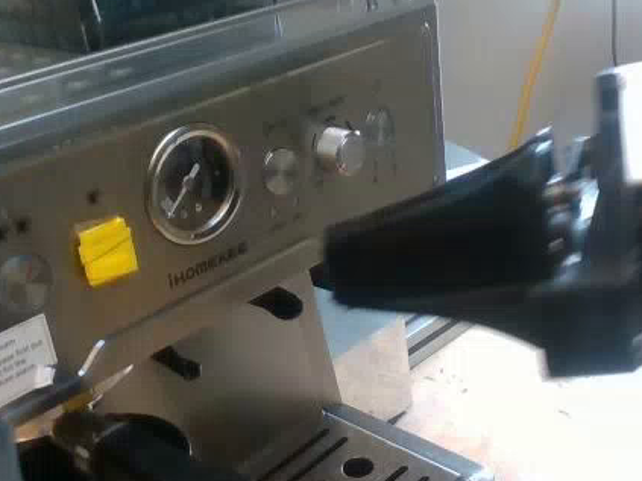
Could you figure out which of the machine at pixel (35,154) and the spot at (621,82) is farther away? the machine at pixel (35,154)
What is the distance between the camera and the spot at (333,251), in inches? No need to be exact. 10 inches
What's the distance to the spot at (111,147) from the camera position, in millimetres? 313 millimetres
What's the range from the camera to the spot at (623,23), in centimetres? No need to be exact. 141 centimetres
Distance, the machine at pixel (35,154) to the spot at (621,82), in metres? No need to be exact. 0.18 metres
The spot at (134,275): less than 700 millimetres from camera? yep
